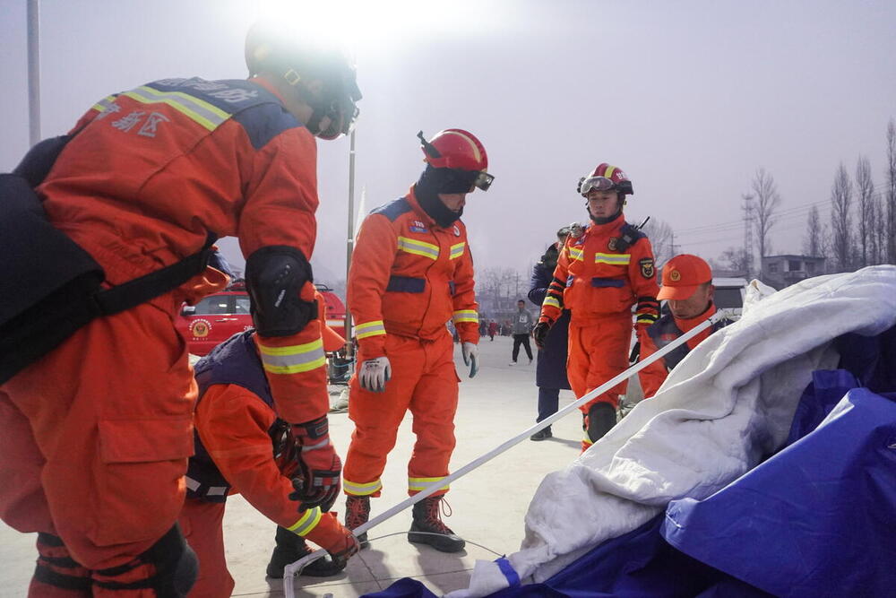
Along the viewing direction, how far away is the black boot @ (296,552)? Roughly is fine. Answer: about 3.3 m
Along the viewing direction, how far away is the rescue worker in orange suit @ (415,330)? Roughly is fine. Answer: about 3.7 m
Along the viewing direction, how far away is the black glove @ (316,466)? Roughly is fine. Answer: about 2.4 m
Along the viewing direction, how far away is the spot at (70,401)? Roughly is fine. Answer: about 2.1 m
